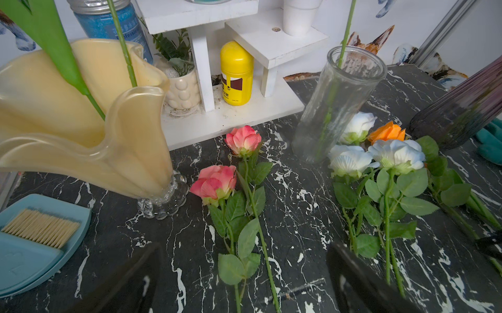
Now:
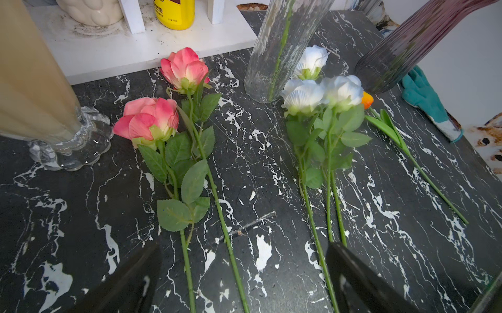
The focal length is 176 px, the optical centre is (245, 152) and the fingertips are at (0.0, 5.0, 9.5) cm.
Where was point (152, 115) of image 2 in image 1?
[218, 179]
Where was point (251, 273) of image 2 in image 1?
out of view
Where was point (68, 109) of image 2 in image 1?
[167, 177]
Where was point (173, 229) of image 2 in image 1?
[229, 282]
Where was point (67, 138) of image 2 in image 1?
[161, 195]
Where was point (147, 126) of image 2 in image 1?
[214, 188]
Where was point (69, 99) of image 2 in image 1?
[169, 170]
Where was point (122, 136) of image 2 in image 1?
[195, 194]
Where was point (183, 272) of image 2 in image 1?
out of view
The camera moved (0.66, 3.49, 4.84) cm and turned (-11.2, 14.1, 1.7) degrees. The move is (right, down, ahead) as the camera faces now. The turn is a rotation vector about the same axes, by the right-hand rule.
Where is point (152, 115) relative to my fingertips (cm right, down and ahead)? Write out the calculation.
Match in image 1: (218, 179)
Lens distortion: small, but non-square pixels can throw off triangulation
Depth ~ 23.3 cm
Right of the camera ~ -12.4 cm
Down from the camera ~ -4.7 cm
Offset = (right, down, depth) - fingertips = (-12.4, -4.7, 23.3) - (0.0, 5.0, 9.5) = (-12.4, -9.7, 13.8) cm
Between the fingers? no
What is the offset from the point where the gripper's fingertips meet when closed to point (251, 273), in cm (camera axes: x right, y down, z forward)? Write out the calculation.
Match in image 1: out of view, so can't triangulate
Depth ~ 23.4 cm
Right of the camera ~ 0.8 cm
Down from the camera ~ 15.1 cm
Offset = (right, down, depth) - fingertips = (0.8, 15.1, 23.4) - (0.0, 5.0, 9.5) = (0.8, 10.1, 13.9) cm
Between the fingers? no
